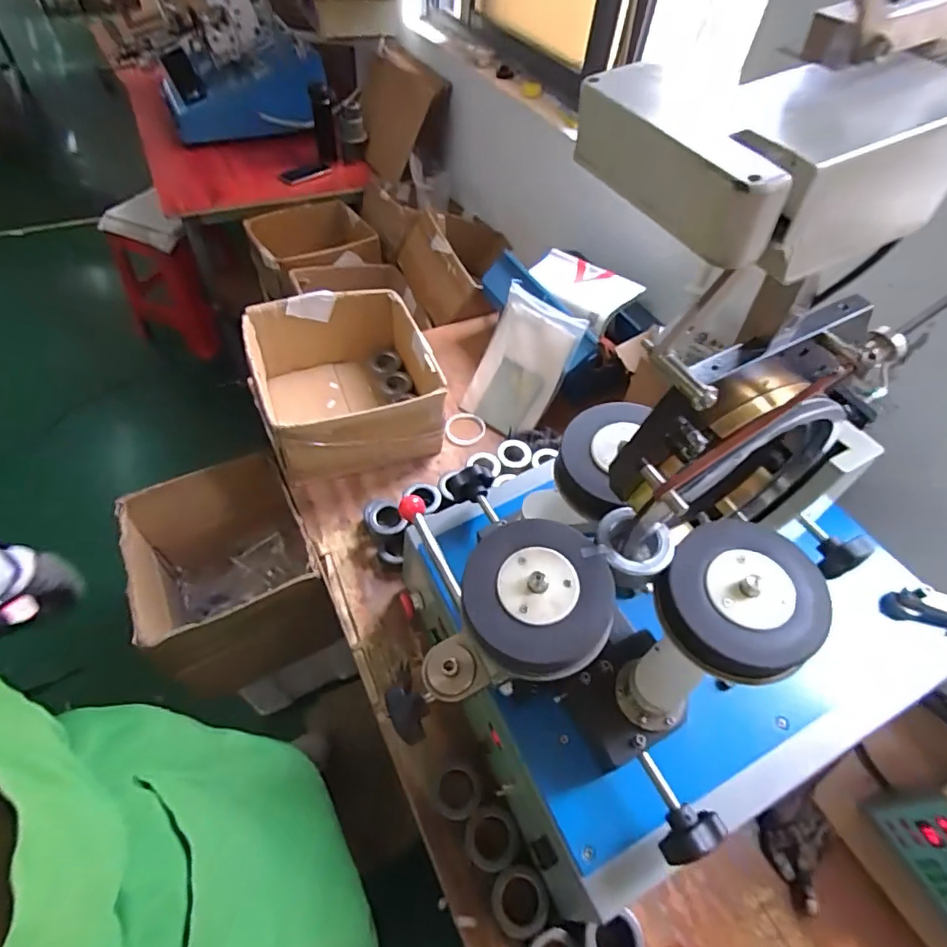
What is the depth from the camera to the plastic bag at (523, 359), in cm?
110.3
